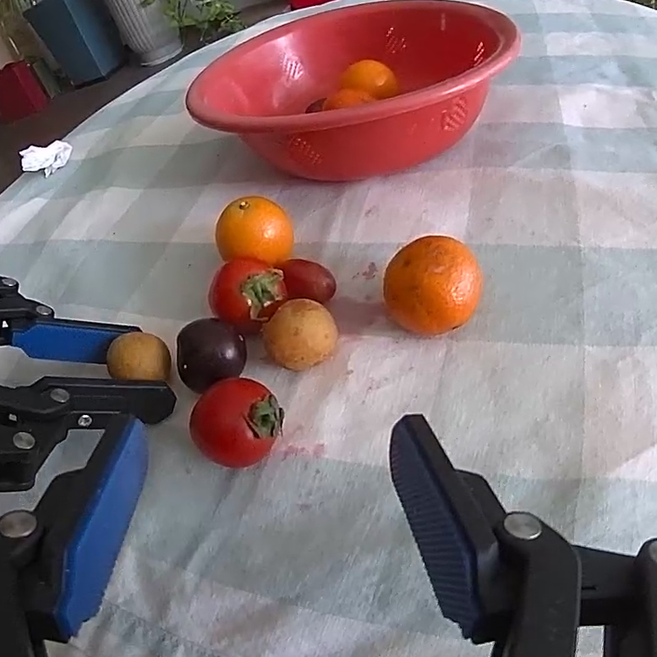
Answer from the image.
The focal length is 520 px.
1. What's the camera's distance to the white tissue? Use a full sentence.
The depth of the white tissue is 424 millimetres.
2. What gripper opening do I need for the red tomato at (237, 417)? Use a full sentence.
The breadth of the red tomato at (237, 417) is about 31 millimetres.
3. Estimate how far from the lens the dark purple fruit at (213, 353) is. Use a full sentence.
The dark purple fruit at (213, 353) is at a depth of 195 millimetres.
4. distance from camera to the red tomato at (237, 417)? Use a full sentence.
From the lens, the red tomato at (237, 417) is about 167 millimetres away.
